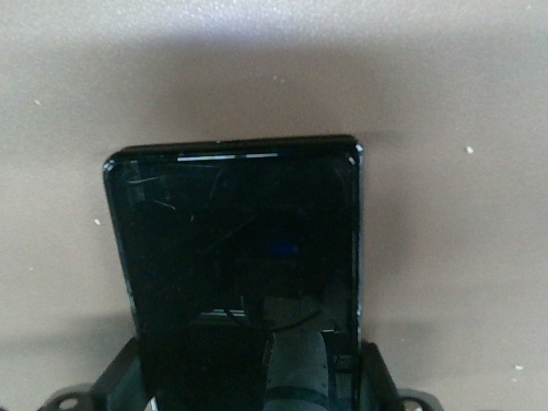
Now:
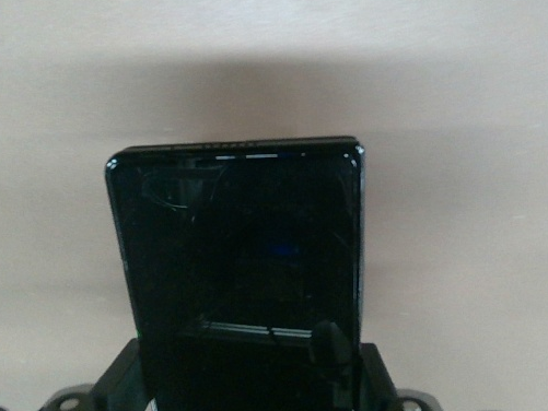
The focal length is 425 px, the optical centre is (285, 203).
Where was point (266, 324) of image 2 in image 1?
moved
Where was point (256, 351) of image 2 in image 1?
moved
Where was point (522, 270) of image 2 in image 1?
out of view
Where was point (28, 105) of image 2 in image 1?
out of view
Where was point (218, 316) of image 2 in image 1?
moved
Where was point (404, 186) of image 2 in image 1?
out of view
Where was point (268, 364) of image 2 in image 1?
moved
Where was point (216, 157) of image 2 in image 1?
moved
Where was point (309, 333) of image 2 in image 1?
moved
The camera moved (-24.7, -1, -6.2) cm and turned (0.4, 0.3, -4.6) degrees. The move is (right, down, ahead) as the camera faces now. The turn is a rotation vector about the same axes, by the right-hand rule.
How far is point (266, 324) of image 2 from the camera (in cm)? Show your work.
In image 1: it moved, so can't triangulate
Depth ≈ 12.7 cm
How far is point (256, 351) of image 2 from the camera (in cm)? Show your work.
In image 1: it moved, so can't triangulate
Depth ≈ 13.0 cm
